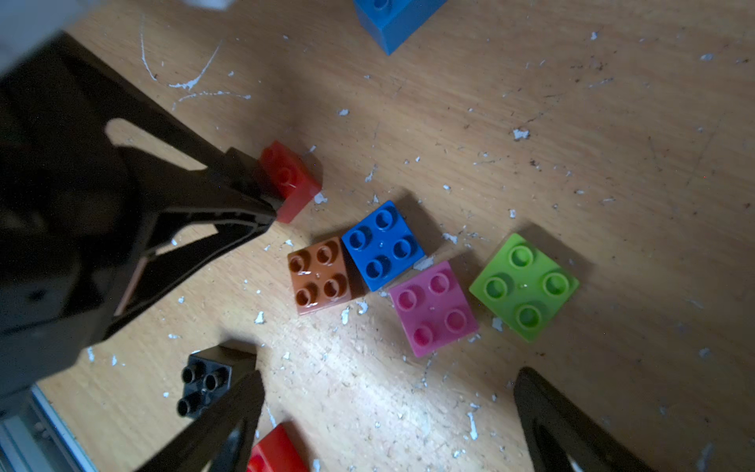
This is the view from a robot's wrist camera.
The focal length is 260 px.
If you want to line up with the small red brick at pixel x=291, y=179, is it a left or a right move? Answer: left
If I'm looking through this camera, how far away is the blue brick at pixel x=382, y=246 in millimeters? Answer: 129
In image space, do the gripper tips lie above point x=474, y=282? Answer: no
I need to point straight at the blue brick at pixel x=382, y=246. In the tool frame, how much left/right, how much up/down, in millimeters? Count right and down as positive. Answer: [-1, -25]
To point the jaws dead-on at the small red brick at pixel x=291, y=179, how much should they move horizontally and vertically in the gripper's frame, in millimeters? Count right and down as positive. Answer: [-50, -48]
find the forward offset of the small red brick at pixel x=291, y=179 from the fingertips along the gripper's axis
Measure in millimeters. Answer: 78
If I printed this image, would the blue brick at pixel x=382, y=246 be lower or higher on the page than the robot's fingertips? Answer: higher
